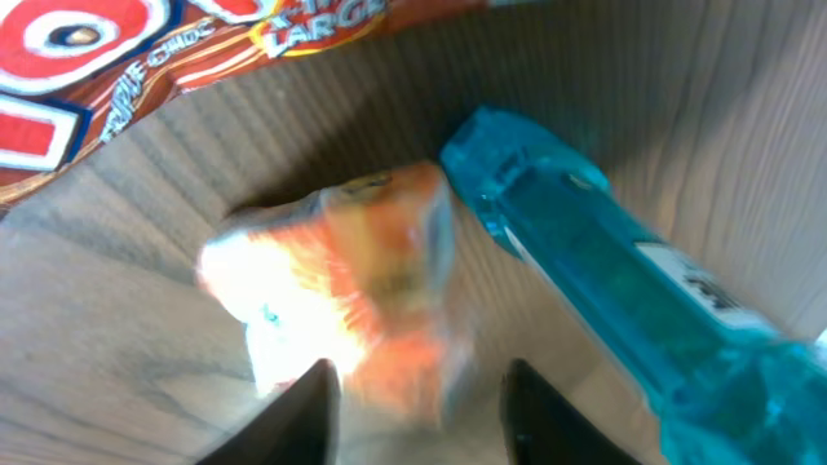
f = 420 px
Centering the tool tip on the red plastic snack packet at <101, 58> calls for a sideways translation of 0.056 metres left.
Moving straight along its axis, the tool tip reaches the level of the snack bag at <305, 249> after 0.026 metres.
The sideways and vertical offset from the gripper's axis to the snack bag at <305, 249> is 0.028 metres left and 0.020 metres up.
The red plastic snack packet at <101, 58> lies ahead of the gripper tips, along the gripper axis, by 0.011 metres.
